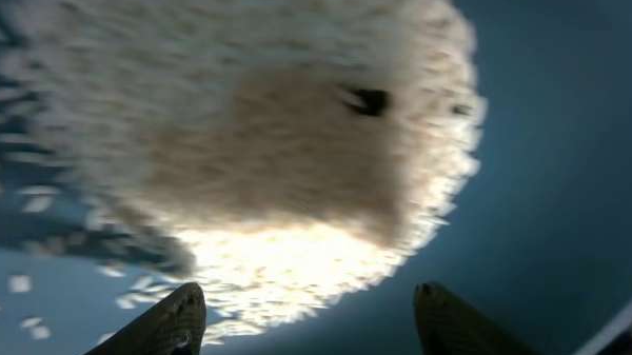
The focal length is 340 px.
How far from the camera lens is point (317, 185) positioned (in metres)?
0.081

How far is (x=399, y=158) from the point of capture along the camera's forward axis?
0.080 meters

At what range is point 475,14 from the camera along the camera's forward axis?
6.1cm

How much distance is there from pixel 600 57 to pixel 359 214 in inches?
2.36

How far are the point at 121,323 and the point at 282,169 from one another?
0.084 m

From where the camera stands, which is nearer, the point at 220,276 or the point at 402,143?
the point at 402,143

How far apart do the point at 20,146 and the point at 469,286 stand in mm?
122

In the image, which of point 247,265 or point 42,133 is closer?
point 42,133

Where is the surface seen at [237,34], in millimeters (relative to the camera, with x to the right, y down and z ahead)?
(-14, -25, 59)

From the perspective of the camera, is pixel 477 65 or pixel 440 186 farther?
pixel 440 186

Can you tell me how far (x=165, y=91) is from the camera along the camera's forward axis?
0.210 feet

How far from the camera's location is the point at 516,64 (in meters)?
0.067

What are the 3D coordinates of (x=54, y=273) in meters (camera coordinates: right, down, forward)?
(-0.071, 0.026, 0.091)

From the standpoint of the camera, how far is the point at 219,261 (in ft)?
0.320

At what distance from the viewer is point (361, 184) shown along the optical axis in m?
0.084

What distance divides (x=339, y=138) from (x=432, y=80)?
0.073ft

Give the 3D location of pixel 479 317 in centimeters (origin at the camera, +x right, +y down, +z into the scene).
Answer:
(3.4, 2.9, 7.1)

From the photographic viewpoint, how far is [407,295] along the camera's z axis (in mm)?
118

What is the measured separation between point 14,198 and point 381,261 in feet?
0.320

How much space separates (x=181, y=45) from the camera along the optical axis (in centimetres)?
6.0
